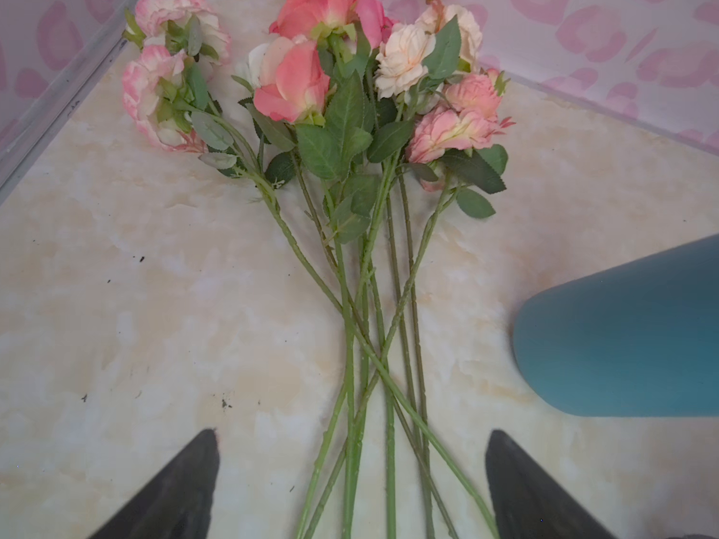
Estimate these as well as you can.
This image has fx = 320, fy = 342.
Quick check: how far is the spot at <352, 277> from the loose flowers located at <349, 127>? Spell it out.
Five inches

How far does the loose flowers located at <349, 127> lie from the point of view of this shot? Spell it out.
Ten inches

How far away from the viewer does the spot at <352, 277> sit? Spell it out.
Eleven inches

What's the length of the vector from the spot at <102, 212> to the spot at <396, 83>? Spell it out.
Eleven inches

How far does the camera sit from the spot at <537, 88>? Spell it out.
Seventeen inches

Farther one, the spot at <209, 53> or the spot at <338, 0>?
The spot at <209, 53>

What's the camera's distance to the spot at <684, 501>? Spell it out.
Eleven inches

